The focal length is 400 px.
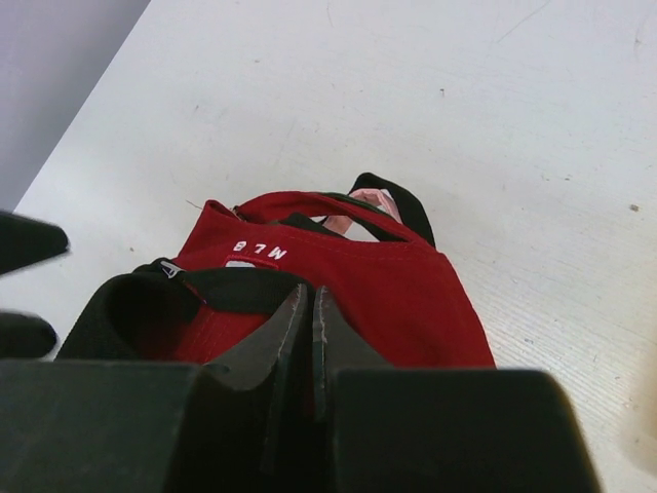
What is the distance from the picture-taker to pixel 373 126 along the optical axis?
42.6 cm

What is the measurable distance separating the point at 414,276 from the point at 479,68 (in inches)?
13.10

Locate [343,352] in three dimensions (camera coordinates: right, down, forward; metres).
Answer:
(0.003, 0.021, 0.086)

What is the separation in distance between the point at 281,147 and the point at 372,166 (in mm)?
112

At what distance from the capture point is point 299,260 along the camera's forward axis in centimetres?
15.4

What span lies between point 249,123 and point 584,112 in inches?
13.77

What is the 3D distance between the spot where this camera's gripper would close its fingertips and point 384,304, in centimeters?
2.8

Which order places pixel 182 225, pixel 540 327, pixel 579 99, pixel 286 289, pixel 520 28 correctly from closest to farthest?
pixel 286 289 < pixel 540 327 < pixel 579 99 < pixel 520 28 < pixel 182 225

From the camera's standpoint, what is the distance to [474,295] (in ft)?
1.147

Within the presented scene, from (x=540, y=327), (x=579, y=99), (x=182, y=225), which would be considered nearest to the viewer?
(x=540, y=327)

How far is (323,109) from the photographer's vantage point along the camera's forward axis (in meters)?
0.453

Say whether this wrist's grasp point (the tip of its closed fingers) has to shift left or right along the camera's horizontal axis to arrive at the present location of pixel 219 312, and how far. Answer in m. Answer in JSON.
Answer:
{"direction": "left", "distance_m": 0.035}

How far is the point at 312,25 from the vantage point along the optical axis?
1.611 ft

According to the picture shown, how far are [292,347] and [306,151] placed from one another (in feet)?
1.249

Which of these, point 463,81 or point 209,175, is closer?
point 463,81

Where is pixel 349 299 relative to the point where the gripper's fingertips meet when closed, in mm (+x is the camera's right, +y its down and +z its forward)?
(14, 1, 0)

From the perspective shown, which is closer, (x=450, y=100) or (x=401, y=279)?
(x=401, y=279)

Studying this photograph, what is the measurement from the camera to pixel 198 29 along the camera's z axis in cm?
55.9

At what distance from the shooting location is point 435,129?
1.316 feet

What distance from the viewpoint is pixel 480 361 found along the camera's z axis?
0.154 metres

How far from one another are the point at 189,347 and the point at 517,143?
34.6 cm

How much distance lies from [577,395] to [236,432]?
0.340 meters

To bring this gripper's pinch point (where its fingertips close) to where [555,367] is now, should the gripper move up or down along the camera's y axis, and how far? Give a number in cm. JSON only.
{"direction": "down", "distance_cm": 7.4}

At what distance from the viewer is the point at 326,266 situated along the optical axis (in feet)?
0.505

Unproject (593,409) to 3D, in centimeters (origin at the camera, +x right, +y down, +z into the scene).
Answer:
(20.0, 11.8, 30.0)

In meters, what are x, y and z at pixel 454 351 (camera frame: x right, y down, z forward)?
(0.047, 0.037, 0.150)

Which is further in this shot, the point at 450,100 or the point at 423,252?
the point at 450,100
